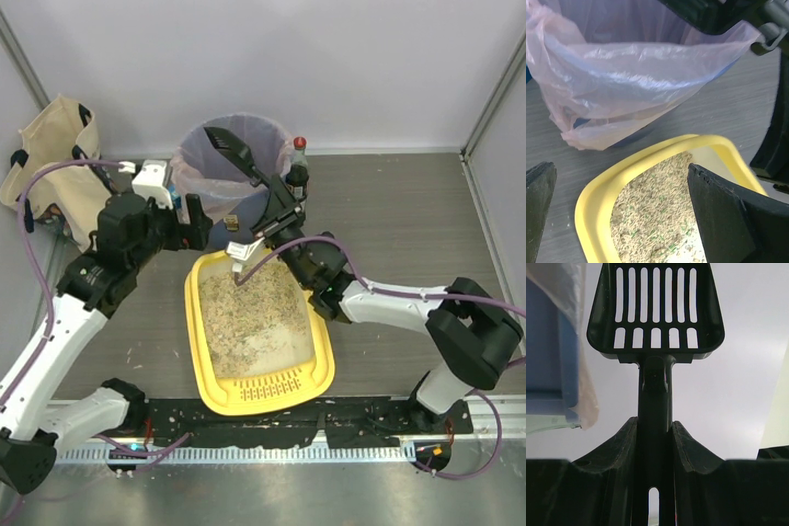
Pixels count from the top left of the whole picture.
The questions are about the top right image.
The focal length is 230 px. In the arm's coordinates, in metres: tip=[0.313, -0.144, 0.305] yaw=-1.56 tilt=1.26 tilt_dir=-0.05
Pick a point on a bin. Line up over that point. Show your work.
Bin: pixel (614, 75)
Where the gripper would land: (602, 197)
Error right in the image ≈ -0.005 m (measured in the arm's xy plane; from this camera angle, the point appears right of the landing spot)
Error up in the image ≈ 0.076 m
Image right, in the arm's axes = (cos(yaw), sin(yaw)) = (cos(-1.56), sin(-1.56)) = (0.011, -1.000)
Image up, in the arm's axes = (-sin(yaw), cos(yaw)) = (1.000, 0.011)
Move = error right × image right + error up × image up = -0.005 × (0.011, -1.000) + 0.076 × (1.000, 0.011) = (0.076, 0.006) m
Target = tip + move = (0.313, -0.144) + (0.076, 0.006) = (0.389, -0.138) m
Distance to move = √(0.076² + 0.006²) = 0.076 m
Lined up already (within 0.02 m)? 0.076 ≥ 0.02, so no
